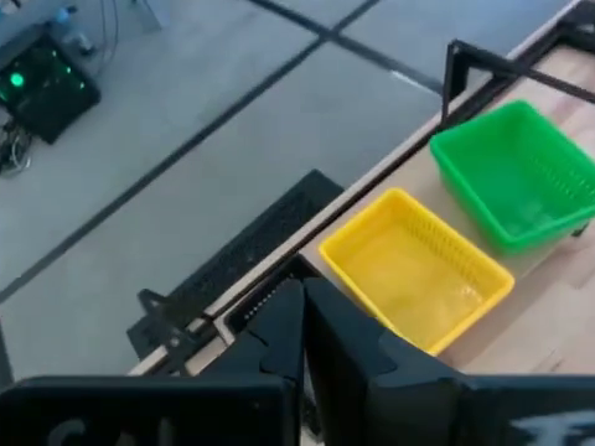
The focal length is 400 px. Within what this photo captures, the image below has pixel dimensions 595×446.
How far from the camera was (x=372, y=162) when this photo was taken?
1.674 m

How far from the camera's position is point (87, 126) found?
2.373m

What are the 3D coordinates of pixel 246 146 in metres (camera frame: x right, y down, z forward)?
(-0.250, -0.365, 1.917)

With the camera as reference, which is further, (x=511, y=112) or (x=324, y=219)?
(x=324, y=219)

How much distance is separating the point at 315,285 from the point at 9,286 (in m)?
2.315

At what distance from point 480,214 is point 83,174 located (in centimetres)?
222.8

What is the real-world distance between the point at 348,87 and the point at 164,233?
3.628 ft

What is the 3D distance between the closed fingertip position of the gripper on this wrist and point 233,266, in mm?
826

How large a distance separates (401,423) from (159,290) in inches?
67.32

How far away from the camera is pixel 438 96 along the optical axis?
1764mm

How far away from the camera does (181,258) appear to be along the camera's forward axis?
66.39 inches

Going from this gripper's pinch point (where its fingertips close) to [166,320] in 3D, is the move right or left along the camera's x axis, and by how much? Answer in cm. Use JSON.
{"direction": "left", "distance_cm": 18.2}

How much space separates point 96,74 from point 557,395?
3161mm

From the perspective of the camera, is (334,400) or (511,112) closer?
(334,400)

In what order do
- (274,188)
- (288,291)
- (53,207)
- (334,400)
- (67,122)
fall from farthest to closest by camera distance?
(67,122) > (53,207) > (274,188) > (288,291) > (334,400)

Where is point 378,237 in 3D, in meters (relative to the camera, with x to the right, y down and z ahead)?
(0.093, 0.017, 0.479)

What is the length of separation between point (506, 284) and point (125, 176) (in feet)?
6.658

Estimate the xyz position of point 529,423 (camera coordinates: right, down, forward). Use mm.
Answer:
(21, 18, 38)

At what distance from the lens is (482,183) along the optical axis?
490 mm

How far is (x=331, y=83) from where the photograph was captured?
1.981m

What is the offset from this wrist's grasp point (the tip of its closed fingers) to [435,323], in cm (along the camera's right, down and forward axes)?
(13.9, 8.3, 31.0)

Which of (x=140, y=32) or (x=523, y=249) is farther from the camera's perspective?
(x=140, y=32)

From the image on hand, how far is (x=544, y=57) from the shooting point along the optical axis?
25.28 inches

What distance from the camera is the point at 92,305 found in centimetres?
168.3

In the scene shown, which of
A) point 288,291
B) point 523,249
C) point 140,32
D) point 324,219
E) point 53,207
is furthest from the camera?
point 140,32

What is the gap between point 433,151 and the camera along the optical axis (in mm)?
471

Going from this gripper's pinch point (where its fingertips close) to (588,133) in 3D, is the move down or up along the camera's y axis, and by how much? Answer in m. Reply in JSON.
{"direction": "up", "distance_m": 0.138}
